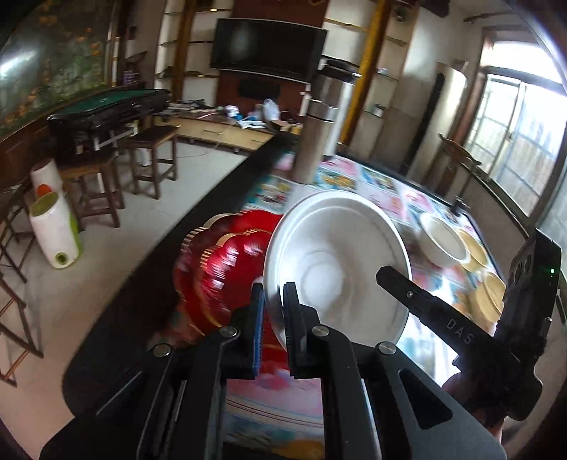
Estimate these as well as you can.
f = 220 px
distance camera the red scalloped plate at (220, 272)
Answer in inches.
9.1

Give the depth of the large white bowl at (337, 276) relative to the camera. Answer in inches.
7.0

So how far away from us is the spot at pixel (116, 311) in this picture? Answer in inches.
7.5

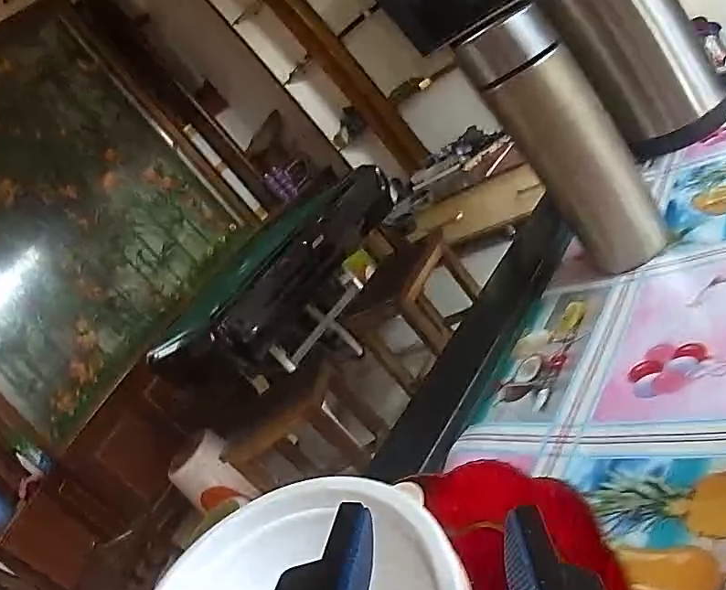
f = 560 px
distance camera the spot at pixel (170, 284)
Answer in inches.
126.2

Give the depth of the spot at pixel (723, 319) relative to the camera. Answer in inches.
10.2

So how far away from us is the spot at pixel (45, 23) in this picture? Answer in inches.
115.5

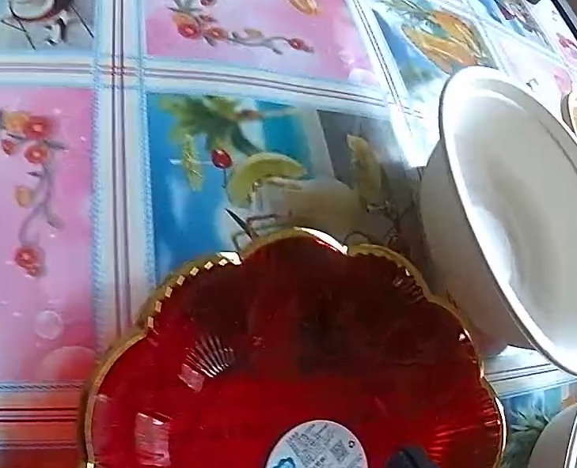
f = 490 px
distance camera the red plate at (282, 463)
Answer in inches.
6.4

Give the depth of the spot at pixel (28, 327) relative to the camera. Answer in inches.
5.7

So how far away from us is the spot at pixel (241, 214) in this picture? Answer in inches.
7.7

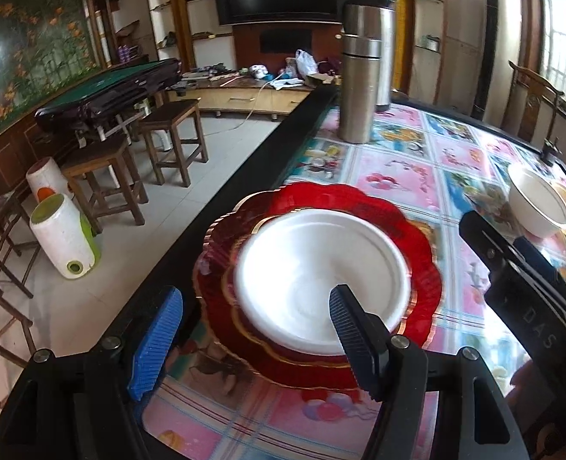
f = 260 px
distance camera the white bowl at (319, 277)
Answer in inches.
9.2

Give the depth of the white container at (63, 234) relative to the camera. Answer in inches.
37.0

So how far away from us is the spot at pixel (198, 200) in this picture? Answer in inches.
59.0

